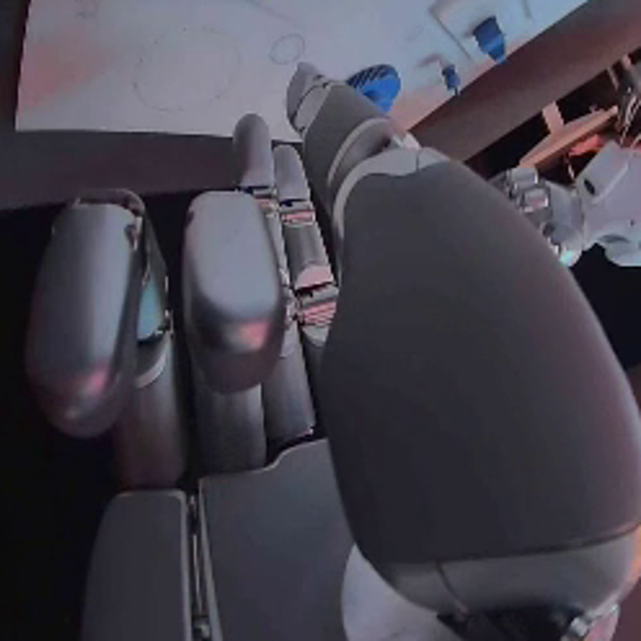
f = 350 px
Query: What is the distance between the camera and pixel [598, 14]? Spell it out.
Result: two hundred fifty-four millimetres
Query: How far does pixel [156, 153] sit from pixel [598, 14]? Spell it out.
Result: four hundred ninety-six millimetres
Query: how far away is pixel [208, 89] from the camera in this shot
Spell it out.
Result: one hundred ninety-one millimetres
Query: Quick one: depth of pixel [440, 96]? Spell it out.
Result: three hundred thirty-seven millimetres
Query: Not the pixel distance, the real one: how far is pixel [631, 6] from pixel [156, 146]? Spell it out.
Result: five hundred seventy-nine millimetres
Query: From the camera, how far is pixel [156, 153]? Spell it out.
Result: two hundred thirty-four millimetres
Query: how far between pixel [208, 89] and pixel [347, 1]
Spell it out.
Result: ninety-six millimetres
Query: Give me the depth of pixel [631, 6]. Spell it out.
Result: two hundred fifty-one millimetres
